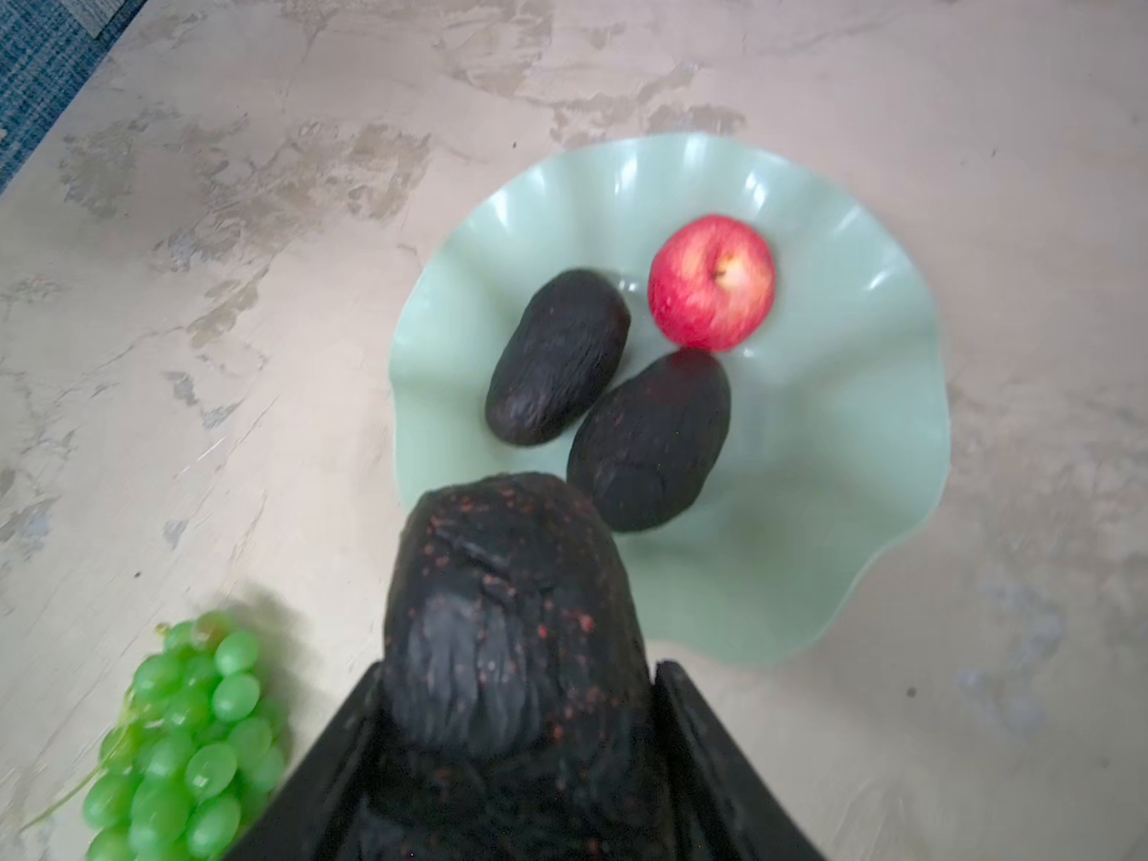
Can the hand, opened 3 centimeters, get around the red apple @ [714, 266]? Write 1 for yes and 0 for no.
0
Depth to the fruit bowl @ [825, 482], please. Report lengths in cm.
Approx. 20.1 centimeters
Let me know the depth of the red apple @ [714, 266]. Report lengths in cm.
Approx. 21.6 centimeters
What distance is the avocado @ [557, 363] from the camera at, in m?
Approx. 0.228 meters
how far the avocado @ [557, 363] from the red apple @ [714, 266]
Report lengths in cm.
Approx. 7.9 centimeters
